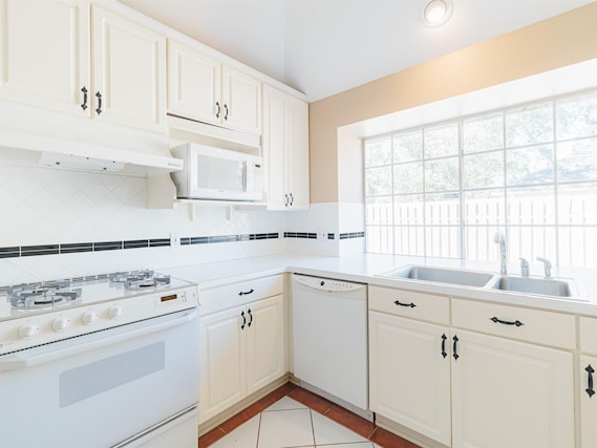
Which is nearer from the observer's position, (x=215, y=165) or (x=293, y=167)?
(x=215, y=165)

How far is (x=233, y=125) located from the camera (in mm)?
2146

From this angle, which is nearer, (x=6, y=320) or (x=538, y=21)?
(x=6, y=320)

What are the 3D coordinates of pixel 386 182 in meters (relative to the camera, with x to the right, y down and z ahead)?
(0.81, -0.38, 2.70)

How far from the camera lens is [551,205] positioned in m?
1.93

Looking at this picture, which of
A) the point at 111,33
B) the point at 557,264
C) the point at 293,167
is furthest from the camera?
the point at 293,167

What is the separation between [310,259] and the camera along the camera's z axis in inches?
96.8

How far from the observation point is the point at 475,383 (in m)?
1.39

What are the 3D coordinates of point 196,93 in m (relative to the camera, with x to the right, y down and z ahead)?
(-0.65, -0.84, 1.94)

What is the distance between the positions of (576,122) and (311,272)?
192 cm

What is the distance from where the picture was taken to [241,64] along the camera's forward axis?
84.8 inches

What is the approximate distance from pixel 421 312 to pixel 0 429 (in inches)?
70.1

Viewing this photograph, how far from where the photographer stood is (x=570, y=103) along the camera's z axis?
184cm

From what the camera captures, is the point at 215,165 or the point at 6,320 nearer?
the point at 6,320

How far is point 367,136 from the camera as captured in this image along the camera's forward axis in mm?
2805

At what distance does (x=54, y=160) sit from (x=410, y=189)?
240 cm

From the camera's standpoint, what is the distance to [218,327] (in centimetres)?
177

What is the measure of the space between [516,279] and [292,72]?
7.64 feet

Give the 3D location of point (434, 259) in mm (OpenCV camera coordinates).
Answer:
(1055, 275, 2275)

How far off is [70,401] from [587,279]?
249 centimetres

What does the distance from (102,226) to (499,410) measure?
2.31m

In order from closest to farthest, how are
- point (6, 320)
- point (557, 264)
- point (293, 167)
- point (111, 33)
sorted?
point (6, 320) < point (111, 33) < point (557, 264) < point (293, 167)

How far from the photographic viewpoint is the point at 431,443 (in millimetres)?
1579
